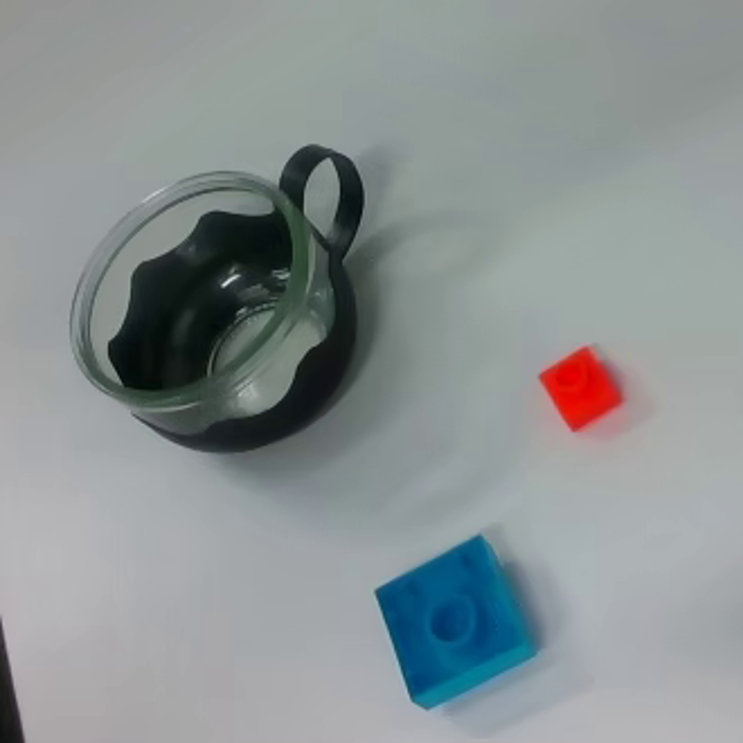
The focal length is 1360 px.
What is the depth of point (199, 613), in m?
0.380
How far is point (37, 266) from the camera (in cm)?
48.1
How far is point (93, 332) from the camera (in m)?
0.383
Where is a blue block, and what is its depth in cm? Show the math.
Location: (451, 613)
Opposite edges: (423, 566), (481, 682)
Apparent span = sqrt((481 - 423)^2 + (682 - 566)^2) = 130 px
True span ≈ 3.2 cm
Depth = focal length * true span / apparent span = 1360 * 3.2 / 130 = 33.5 cm
